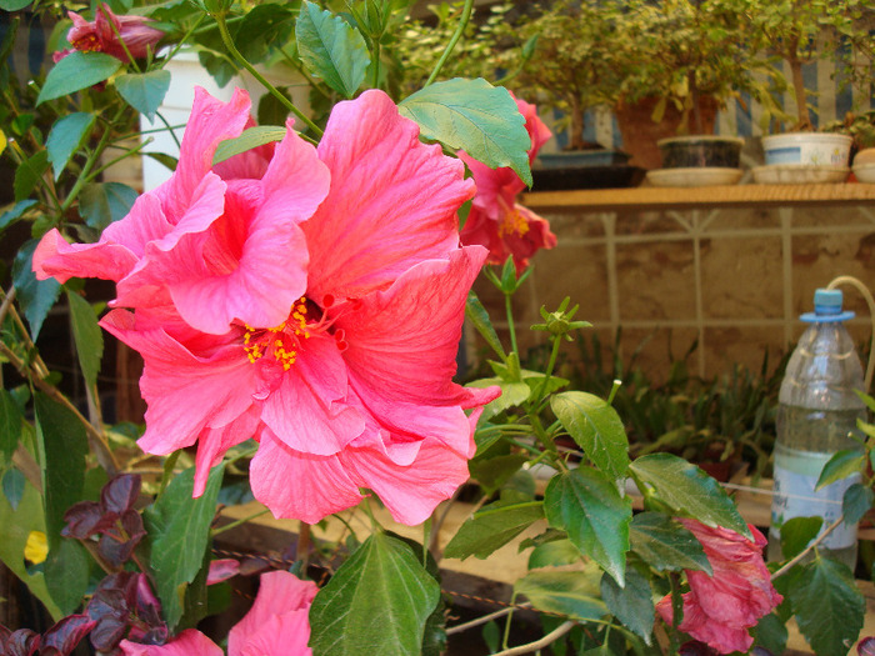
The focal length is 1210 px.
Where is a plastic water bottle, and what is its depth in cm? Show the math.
Pixel: (816, 426)
Endpoints: (779, 559), (829, 291)
Apparent size = √((829 − 779)² + (559 − 291)²) = 273 px
Real size ≈ 33.3 cm
Depth = focal length × real size / apparent size = 1210 × 33.3 / 273 = 147.6 cm
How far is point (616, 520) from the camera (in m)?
0.872
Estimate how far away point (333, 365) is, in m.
0.781
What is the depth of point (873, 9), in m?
1.417
